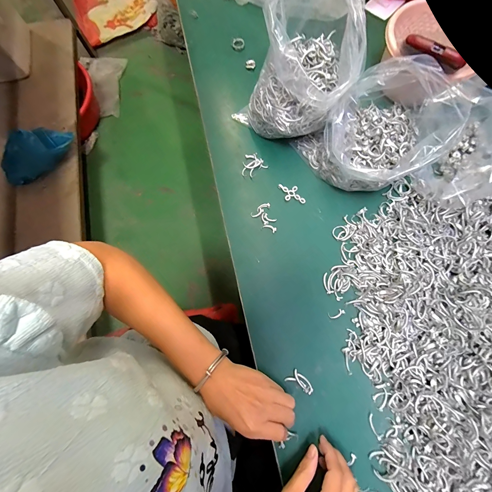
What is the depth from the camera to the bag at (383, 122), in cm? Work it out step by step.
Edge pixels: (321, 179), (439, 65)
Actual span across the view ~ 23.0 cm
Span in pixels = sqrt((439 - 321)**2 + (179 - 65)**2) = 164 px
Focal length ~ 250 px
Distance = focal length * actual span / span in pixels = 250 * 23.0 / 164 = 35.1 cm
